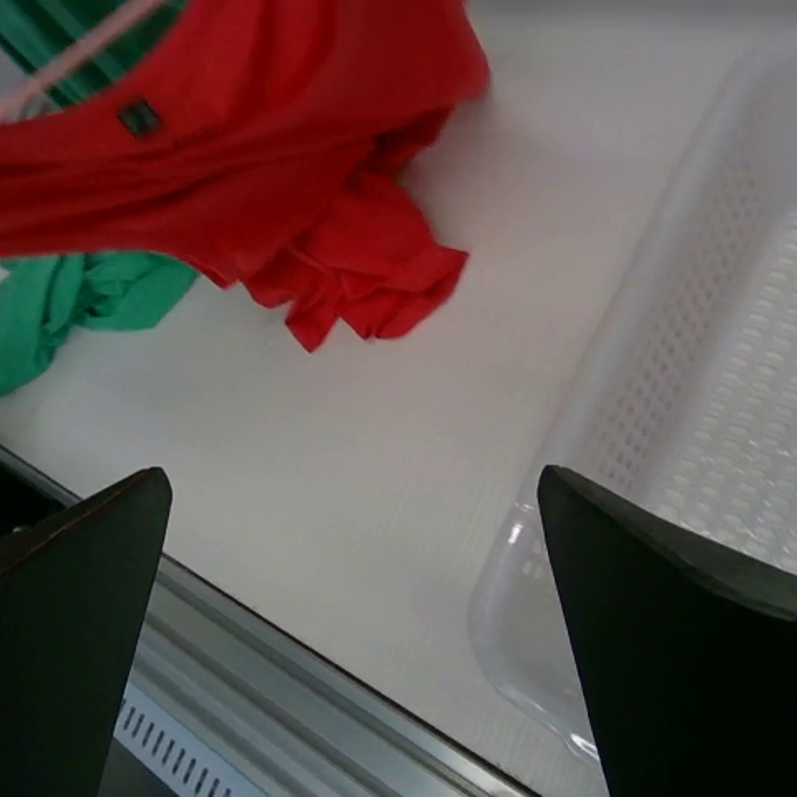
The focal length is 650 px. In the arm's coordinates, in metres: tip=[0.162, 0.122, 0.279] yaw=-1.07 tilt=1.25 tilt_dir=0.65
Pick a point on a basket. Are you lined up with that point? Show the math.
Basket: at (726, 405)
Where the gripper would land if lowered straight down: (505, 555)
Error right in the image ≈ 0.111 m
Error up in the image ≈ 0.088 m
Image right, in the arm's axes = (cos(yaw), sin(yaw)) = (cos(-1.07), sin(-1.07)) = (0.480, -0.877)
Image up, in the arm's axes = (-sin(yaw), cos(yaw)) = (0.877, 0.480)
Move = error right × image right + error up × image up = 0.111 × (0.480, -0.877) + 0.088 × (0.877, 0.480) = (0.130, -0.055) m
Goal = tip + move = (0.162, 0.122) + (0.130, -0.055) = (0.292, 0.067) m
Distance to move = √(0.130² + (-0.055)²) = 0.141 m
Lined up (within 0.02 m)? 0.141 ≥ 0.02, so no
